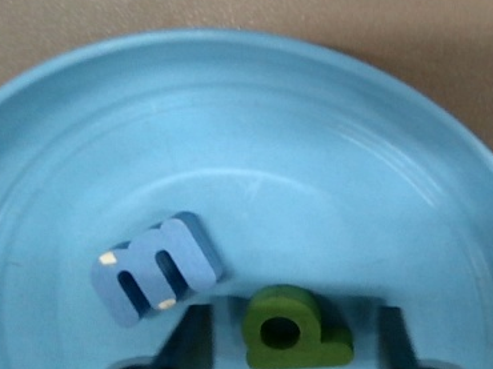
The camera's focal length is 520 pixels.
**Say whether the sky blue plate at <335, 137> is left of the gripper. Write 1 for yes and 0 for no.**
0

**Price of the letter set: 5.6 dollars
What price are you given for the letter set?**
5.6 dollars

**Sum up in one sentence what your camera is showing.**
My camera shows two letter-shaped pieces in a round dish, with my gripper's dark fingertips at the bottom of the view.

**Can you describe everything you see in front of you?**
I see a round, shallow dish resting on a brownish surface, with two letter-shaped pieces in it. One is a blue piece shaped like an m with some worn patches, and the other is a green piece with a round hole. The dark tips of my gripper are at the bottom edge, on either side of the green piece.

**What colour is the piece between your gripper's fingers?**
Dark green

